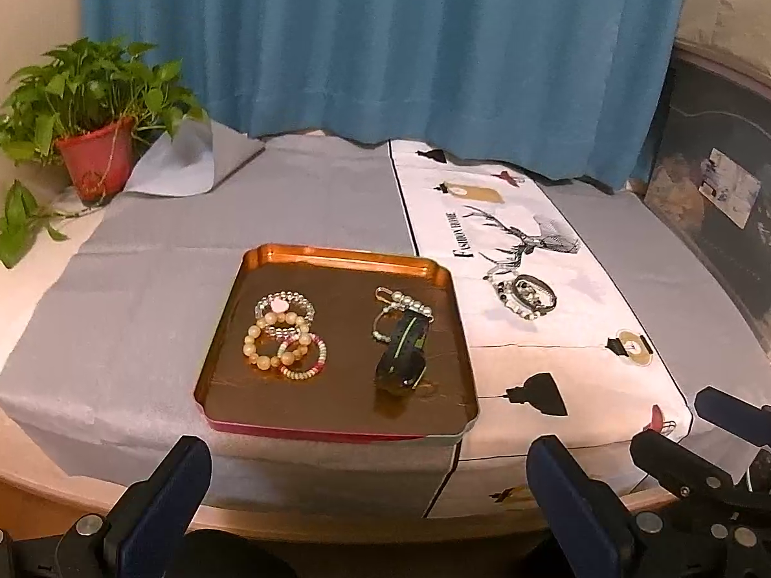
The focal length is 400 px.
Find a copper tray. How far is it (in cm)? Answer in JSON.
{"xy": [239, 398], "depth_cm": 34.4}
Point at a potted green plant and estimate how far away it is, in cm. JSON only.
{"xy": [85, 111], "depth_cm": 45.6}
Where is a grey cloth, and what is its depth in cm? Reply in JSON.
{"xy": [696, 327], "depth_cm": 48.6}
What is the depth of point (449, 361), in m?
0.40
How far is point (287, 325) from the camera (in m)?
0.41
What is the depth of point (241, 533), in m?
0.65
